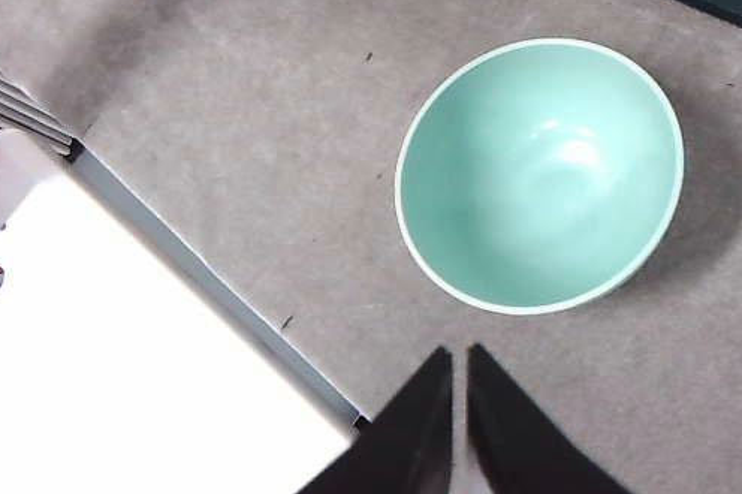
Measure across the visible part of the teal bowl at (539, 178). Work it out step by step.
True size ≈ 11.6 cm
Edge pixels: (395, 176), (682, 176)
Size in pixels = 682 - 395 = 287 px
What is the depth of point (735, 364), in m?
0.28
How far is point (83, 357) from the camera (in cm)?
39.4
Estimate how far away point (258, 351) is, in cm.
35.7
